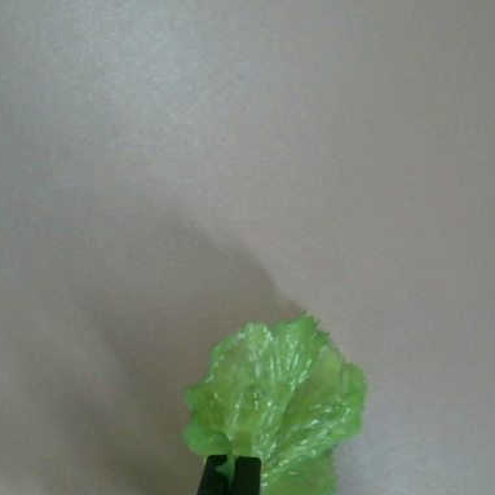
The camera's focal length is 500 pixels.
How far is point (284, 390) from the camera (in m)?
0.174
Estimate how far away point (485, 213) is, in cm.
22.0
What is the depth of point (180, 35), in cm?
18.8
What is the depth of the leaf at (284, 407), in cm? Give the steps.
True span ≈ 5.6 cm
Endpoints: (210, 357), (338, 444)
Apparent span = √((338 − 210)² + (444 − 357)²) = 155 px
Distance = focal length × true span / apparent span = 500 × 5.6 / 155 = 18.1 cm
